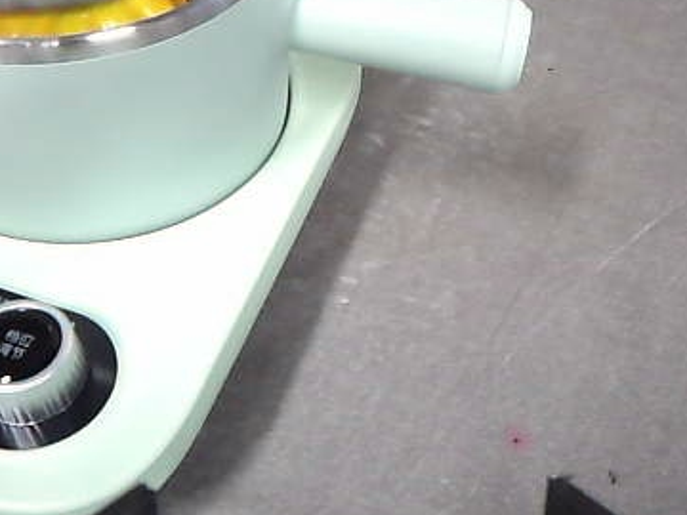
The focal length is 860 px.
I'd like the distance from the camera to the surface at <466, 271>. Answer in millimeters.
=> 380 mm
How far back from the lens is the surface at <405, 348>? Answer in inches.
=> 13.9 in
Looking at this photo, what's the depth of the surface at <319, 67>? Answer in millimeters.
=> 370 mm
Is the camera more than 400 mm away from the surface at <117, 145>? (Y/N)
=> N
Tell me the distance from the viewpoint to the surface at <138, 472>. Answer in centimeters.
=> 25.5 cm
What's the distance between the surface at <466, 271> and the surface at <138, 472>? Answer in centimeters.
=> 18.0 cm
